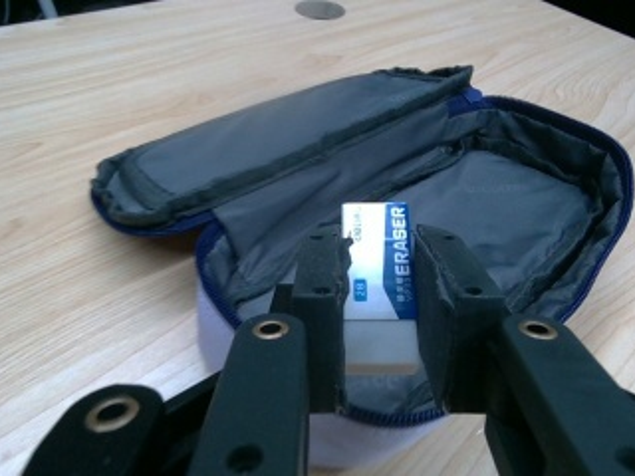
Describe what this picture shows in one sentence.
A black gripper holds an eraser in a blue and white sleeve above an open, grey-lined pouch on a light wood-grain table.
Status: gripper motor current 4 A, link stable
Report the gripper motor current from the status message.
The gripper motor current is 4 A.
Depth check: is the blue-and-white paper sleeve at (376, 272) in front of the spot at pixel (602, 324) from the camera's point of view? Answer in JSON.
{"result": true}
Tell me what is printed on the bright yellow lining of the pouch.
The lining of the pouch is grey, not bright yellow.
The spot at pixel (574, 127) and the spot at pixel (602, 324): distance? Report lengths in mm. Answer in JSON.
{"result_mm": 106}
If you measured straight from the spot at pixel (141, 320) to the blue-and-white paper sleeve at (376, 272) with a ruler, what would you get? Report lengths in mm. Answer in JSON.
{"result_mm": 128}
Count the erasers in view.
There is one eraser in view.
